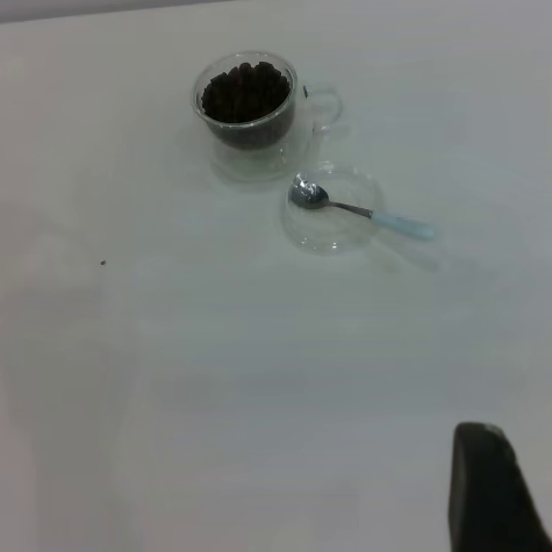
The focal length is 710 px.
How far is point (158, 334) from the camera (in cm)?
54.1
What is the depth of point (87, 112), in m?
0.677
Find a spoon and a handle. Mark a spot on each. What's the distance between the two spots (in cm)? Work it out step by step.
Spoon: at (307, 194), depth ~ 59.2 cm
Handle: at (408, 227), depth ~ 55.4 cm
Gap across the image ~ 8.5 cm
Depth gap = 59.2 - 55.4 = 3.8 cm
Distance = sqrt(gap across the image**2 + depth gap**2) = sqrt(8.5**2 + 3.8**2) = 9.3 cm
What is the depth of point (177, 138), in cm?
64.5
